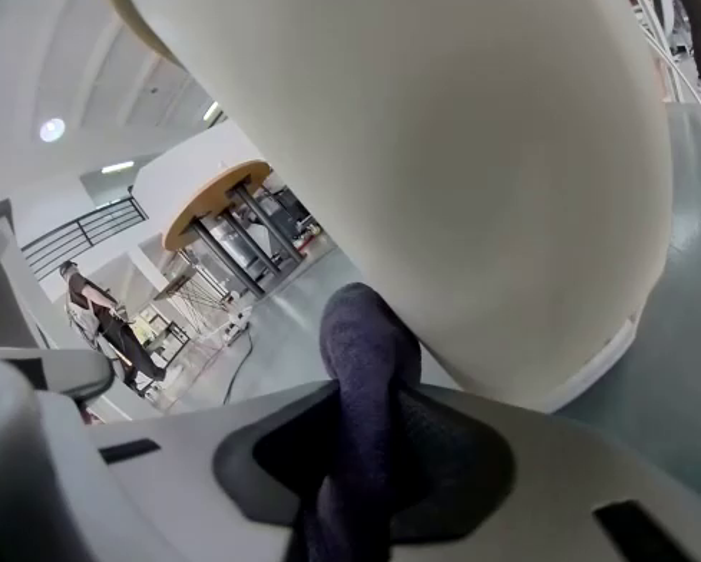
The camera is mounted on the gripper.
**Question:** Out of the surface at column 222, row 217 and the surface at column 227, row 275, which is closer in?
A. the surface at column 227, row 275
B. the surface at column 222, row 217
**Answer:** B

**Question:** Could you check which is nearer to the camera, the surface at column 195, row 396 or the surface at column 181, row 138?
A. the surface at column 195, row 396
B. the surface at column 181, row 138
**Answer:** A

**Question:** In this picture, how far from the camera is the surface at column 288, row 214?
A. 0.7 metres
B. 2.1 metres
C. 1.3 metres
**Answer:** B

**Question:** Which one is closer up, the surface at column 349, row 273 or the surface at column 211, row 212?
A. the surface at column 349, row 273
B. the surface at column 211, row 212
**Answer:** A

